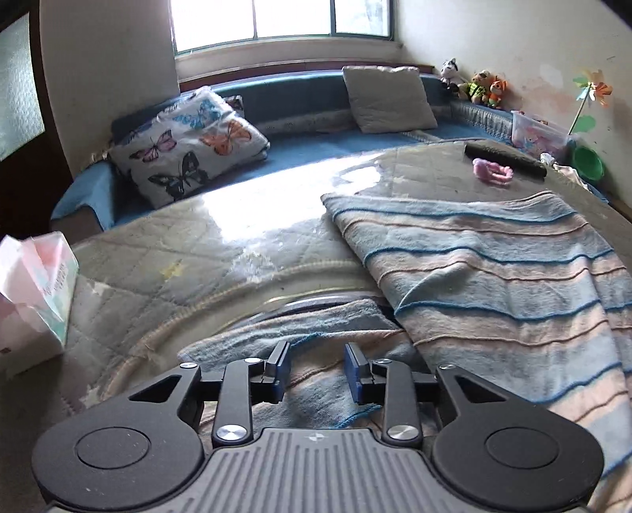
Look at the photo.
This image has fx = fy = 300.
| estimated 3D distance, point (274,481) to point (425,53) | 297 cm |
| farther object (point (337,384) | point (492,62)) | Point (492,62) |
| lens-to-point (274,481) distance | 5 cm |
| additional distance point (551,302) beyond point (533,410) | 13 cm |
